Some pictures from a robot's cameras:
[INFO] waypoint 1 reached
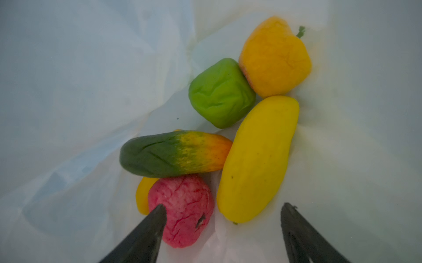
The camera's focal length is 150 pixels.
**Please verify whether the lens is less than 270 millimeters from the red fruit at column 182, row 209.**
yes

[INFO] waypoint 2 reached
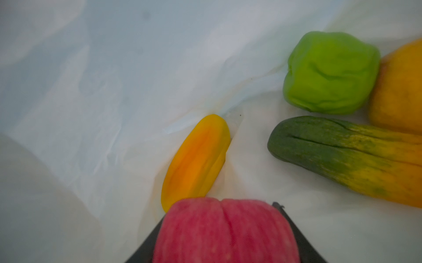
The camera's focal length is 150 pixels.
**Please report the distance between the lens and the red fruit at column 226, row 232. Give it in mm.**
62 millimeters

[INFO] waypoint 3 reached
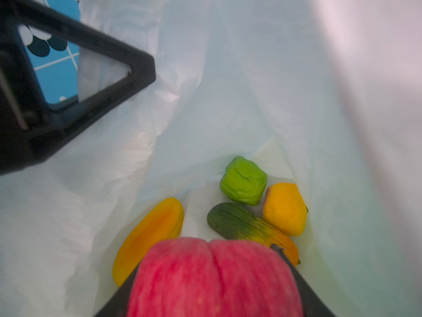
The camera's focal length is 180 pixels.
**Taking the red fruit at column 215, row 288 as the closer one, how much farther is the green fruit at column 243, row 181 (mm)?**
212 millimeters

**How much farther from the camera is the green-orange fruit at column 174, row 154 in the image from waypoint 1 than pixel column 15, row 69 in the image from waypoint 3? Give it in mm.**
74 millimeters

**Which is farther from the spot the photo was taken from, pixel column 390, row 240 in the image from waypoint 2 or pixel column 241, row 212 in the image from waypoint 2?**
pixel column 390, row 240 in the image from waypoint 2

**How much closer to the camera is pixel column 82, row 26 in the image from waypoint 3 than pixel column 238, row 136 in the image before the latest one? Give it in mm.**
120 millimeters

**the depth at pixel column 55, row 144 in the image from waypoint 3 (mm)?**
86 millimeters

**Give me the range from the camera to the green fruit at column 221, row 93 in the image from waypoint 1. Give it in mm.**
148 millimeters

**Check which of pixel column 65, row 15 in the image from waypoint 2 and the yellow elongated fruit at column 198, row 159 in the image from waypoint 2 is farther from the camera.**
pixel column 65, row 15 in the image from waypoint 2

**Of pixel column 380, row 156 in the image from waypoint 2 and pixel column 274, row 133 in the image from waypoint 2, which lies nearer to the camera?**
pixel column 380, row 156 in the image from waypoint 2

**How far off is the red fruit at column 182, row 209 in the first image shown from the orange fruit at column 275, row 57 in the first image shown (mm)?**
151 millimeters

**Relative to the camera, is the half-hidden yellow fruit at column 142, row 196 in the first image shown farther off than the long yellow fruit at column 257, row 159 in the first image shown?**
yes

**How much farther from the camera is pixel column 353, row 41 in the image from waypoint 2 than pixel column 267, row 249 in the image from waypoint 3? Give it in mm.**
47 millimeters

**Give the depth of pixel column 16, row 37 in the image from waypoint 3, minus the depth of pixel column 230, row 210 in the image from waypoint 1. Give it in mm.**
-63 millimeters

